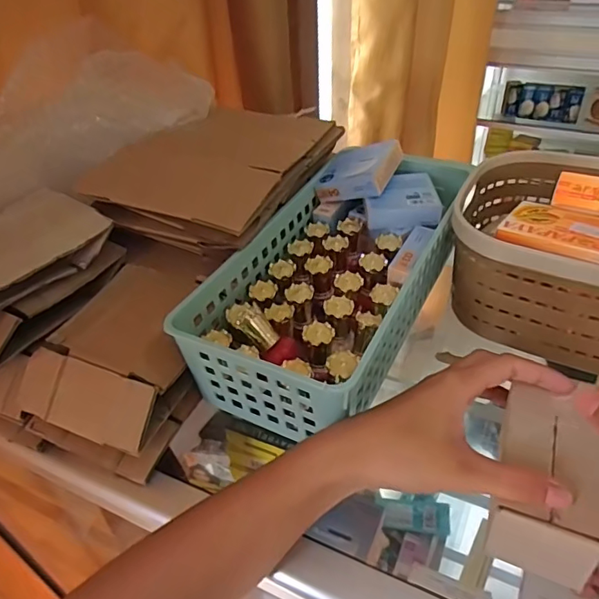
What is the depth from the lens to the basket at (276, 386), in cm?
41.5
